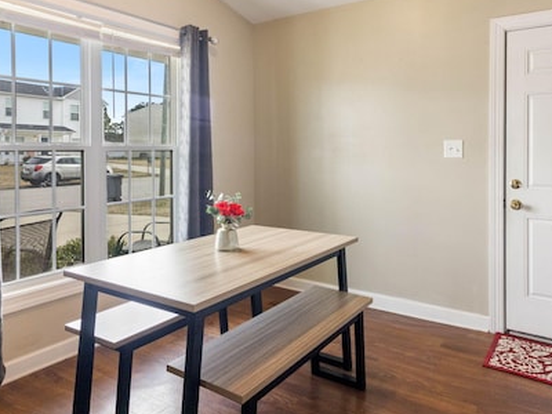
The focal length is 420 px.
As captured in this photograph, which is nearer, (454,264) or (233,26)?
(454,264)

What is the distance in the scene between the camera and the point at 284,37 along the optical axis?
3.70m

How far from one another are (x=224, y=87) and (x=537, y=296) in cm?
287

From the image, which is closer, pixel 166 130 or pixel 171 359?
pixel 171 359

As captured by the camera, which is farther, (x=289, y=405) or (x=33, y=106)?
(x=33, y=106)

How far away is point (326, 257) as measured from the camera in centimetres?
209

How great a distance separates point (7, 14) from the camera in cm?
232

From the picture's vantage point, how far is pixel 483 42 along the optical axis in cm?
271

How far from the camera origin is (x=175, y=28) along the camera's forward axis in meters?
3.18

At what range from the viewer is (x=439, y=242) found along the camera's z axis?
3027 mm

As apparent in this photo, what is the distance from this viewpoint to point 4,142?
2471mm

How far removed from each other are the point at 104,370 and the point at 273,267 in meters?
1.41

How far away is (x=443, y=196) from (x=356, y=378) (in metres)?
1.45

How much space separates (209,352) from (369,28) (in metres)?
2.66

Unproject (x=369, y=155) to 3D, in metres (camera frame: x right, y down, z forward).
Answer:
(0.75, -0.42, 3.31)

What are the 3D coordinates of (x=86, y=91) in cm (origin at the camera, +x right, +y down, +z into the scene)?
(-121, -75, 278)

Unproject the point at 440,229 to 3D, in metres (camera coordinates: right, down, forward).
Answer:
(1.21, 0.16, 3.01)

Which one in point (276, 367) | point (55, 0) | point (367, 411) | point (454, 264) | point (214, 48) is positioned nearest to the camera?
point (276, 367)

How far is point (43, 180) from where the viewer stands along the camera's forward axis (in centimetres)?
265

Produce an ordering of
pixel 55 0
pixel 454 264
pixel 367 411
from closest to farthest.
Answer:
pixel 367 411 → pixel 55 0 → pixel 454 264

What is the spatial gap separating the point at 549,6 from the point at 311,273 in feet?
8.81

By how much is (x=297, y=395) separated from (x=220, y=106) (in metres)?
2.37

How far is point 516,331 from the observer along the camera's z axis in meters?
2.78
